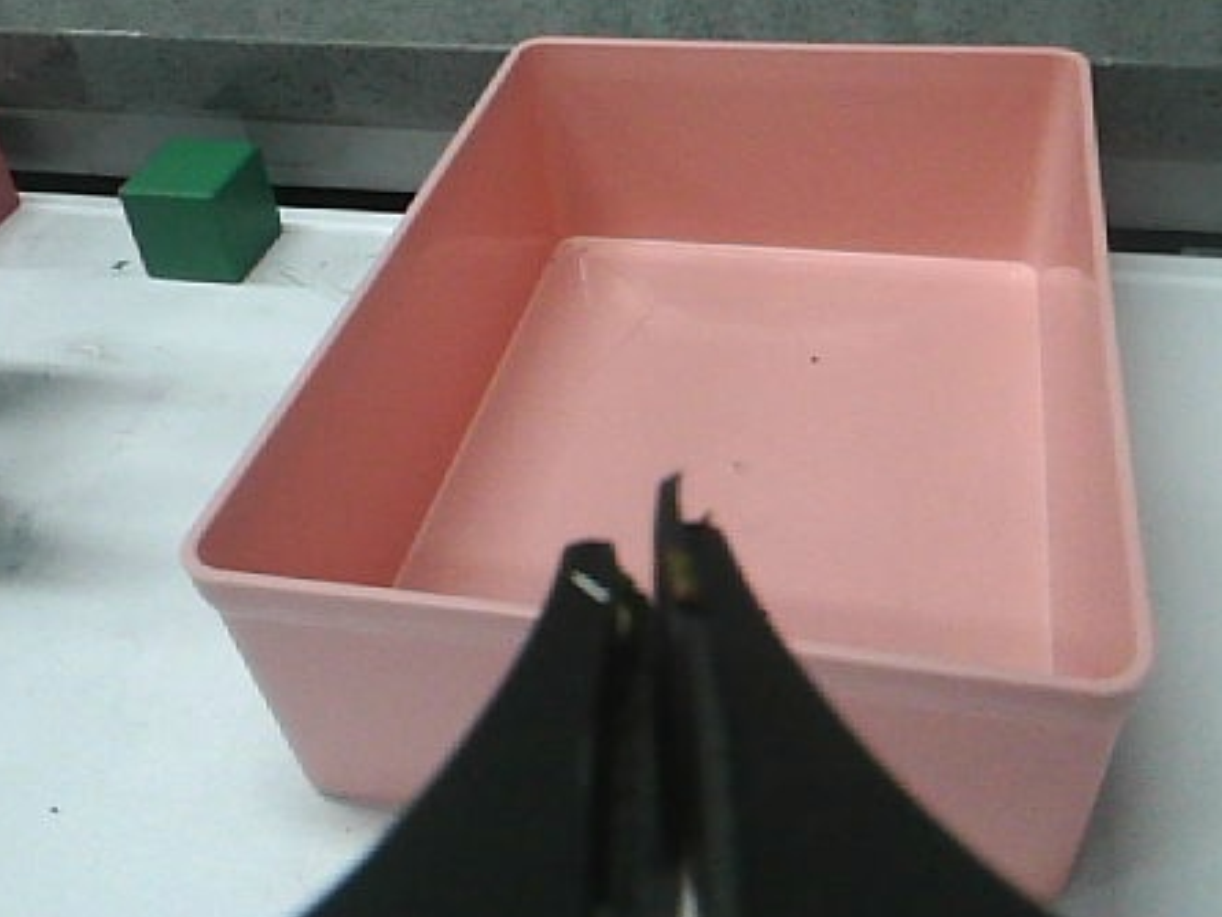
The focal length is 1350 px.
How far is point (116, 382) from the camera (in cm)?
58.2
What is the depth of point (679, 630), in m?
0.10
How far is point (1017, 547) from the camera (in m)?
0.46
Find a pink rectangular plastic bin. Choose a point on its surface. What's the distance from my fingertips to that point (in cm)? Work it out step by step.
Where the fingertips would meet: pixel (658, 641), depth ≈ 11.7 cm
Pink rectangular plastic bin: pixel (800, 275), depth ≈ 59.8 cm
Forward = object depth - fingertip depth = 59.8 - 11.7 = 48.1 cm
Right of the fingertips ≈ 7.5 cm
Down from the fingertips ≈ -2.9 cm
Straight-line distance = √(forward² + right² + down²) = √(48.1² + 7.5² + (-2.9)²) = 48.8 cm
